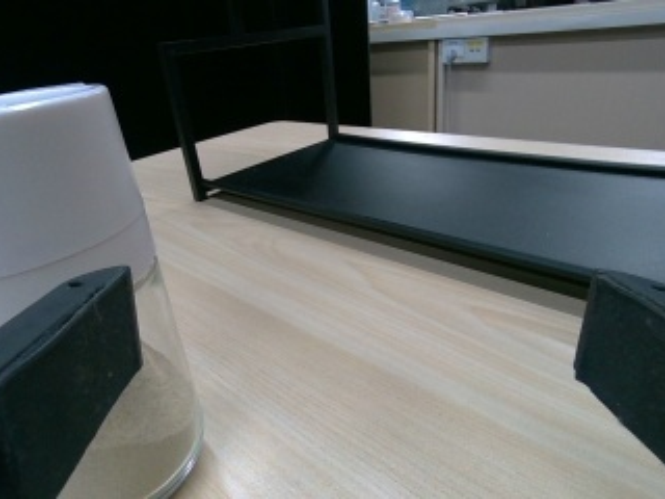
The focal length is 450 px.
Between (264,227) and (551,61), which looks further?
(551,61)

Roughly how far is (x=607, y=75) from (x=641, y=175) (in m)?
1.078

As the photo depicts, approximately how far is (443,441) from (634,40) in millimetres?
1432

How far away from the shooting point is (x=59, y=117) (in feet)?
0.353

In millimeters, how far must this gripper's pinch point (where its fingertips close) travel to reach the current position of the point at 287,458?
93

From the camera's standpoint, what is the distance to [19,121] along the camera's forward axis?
101 millimetres

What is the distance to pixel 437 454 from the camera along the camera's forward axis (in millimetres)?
167

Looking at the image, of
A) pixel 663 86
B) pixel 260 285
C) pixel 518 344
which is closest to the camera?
pixel 518 344

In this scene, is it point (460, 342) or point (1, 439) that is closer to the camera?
point (1, 439)

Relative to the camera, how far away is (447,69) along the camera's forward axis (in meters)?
1.395

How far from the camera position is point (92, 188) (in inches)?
4.66

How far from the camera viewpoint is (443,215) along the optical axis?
0.352m

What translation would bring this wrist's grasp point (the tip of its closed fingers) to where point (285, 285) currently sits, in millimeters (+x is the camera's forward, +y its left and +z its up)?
(171, 34, -14)

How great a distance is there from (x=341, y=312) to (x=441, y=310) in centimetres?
5.4

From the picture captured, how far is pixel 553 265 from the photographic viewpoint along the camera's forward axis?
0.266m

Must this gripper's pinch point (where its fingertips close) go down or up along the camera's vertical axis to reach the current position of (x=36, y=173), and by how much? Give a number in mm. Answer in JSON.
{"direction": "up", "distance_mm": 27}

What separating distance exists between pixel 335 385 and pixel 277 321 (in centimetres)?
6.1

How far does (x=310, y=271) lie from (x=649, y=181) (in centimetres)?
30.2

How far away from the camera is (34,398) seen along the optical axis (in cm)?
5.9

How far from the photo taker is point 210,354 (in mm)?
228

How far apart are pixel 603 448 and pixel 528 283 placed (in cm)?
11.3

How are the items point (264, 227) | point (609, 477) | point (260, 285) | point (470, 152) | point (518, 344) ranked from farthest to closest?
1. point (470, 152)
2. point (264, 227)
3. point (260, 285)
4. point (518, 344)
5. point (609, 477)

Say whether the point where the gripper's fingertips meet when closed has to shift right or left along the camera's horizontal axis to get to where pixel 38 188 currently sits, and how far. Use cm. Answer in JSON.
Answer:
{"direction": "left", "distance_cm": 7.6}

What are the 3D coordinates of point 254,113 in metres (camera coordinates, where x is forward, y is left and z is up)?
(1.226, 0.214, 0.372)

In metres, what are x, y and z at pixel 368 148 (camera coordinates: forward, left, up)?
(0.538, -0.042, 0.120)

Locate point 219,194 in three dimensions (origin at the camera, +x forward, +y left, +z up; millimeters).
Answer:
(456, 116, 56)

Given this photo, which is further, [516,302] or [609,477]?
[516,302]
